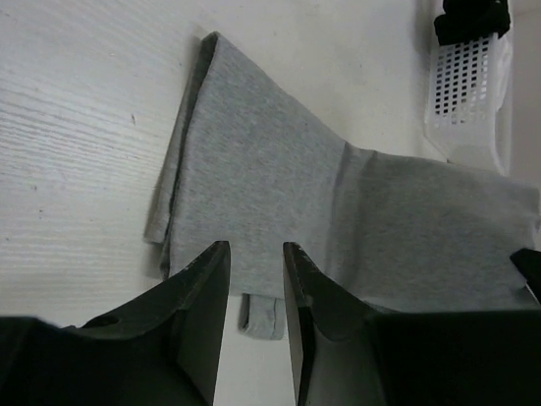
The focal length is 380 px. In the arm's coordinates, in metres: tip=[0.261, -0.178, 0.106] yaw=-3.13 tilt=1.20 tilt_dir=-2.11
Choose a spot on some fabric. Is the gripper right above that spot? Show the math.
Fabric: pixel (416, 234)
Where the gripper would land: (120, 243)
Error right in the picture ~ 0.218 m
Error up in the picture ~ -0.001 m
Picture right, in the arm's axes = (cos(yaw), sin(yaw)) = (cos(-3.13), sin(-3.13)) = (-1.000, -0.012)
Picture up, in the arm's axes = (-sin(yaw), cos(yaw)) = (0.012, -1.000)
Move = error right * picture right + error up * picture up = 0.218 * (-1.000, -0.012) + (-0.001) * (0.012, -1.000) = (-0.218, -0.002) m
Target = tip + move = (0.261, -0.178) + (-0.218, -0.002) = (0.043, -0.180) m
Distance to move = sqrt((-0.218)**2 + (-0.002)**2) = 0.218 m
Lined up (within 0.02 m)? 0.218 >= 0.02, so no
